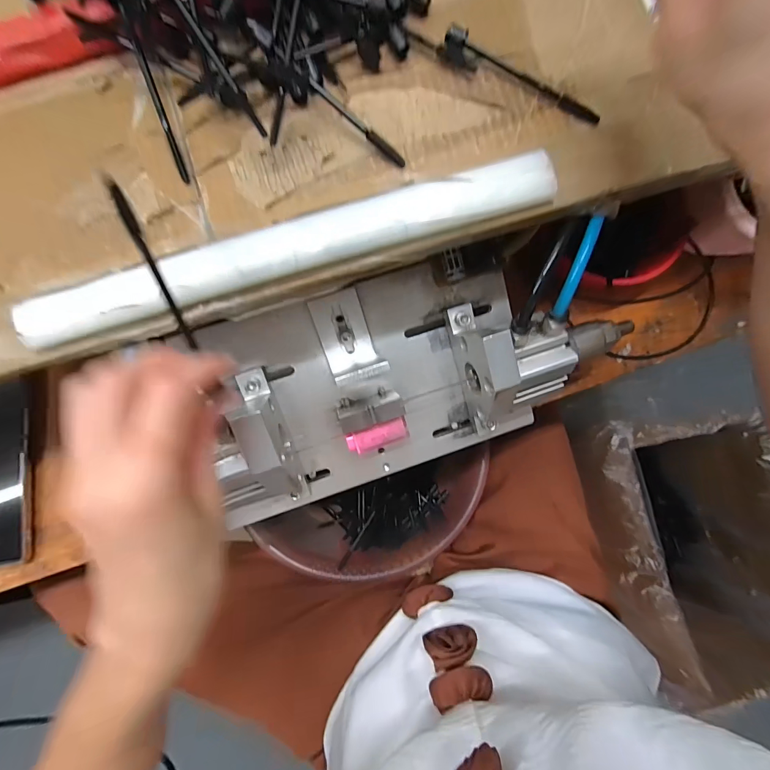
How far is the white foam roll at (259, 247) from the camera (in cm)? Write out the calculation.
Endpoints: (16, 330), (555, 171)
Actual size ≈ 30.3 cm
Apparent size = √((555 - 16)² + (330 - 171)²) = 562 px
Focal length ≈ 380 px
Depth = focal length × actual size / apparent size = 380 × 30.3 / 562 = 20.5 cm
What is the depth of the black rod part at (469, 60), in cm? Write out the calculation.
Endpoints: (406, 29), (599, 120)
Actual size ≈ 12.4 cm
Apparent size = √((599 - 406)² + (120 - 29)²) = 213 px
Depth = focal length × actual size / apparent size = 380 × 12.4 / 213 = 22.1 cm
